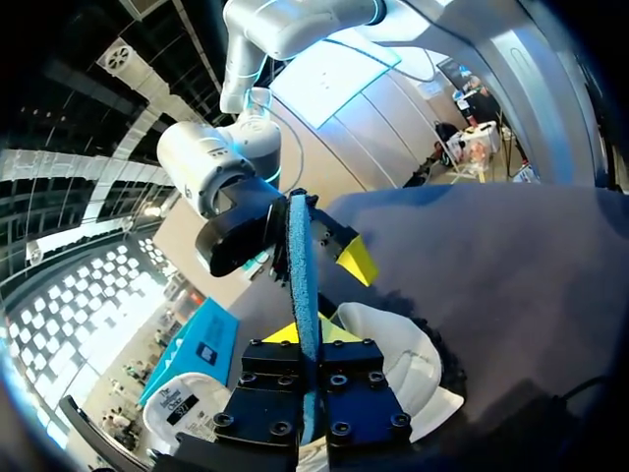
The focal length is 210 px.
Operator: how far point column 177, row 102 from the insole @ column 303, row 285
Robot: 5.70 m
Operator: Say the depth of the insole @ column 303, row 285.
Robot: 0.08 m
Operator: How far from the camera would you say point column 177, row 102 is?
Robot: 3.37 m
Operator: Is the camera more than 0.18 m away from point column 304, row 278?
Robot: no
Operator: Between point column 229, row 202 and point column 146, row 222, which is further from where the shot was taken?
Robot: point column 146, row 222
Operator: i need the depth for point column 464, row 136
Robot: 1.51 m
Operator: Depth order question: does point column 198, row 97 come after point column 311, row 111 going away from the camera?
Robot: yes
